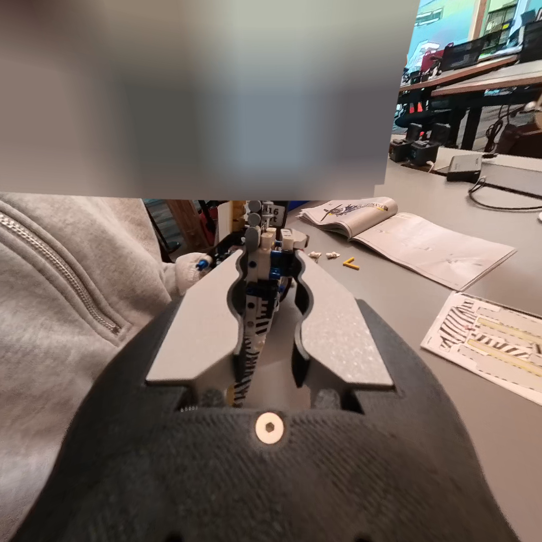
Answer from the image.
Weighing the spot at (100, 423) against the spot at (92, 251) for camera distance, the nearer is the spot at (100, 423).
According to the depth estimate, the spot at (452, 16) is 4335 millimetres from the camera.
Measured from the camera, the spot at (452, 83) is 1887 millimetres away.
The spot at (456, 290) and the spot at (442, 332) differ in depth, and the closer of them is the spot at (442, 332).
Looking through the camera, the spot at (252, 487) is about 42 millimetres away.
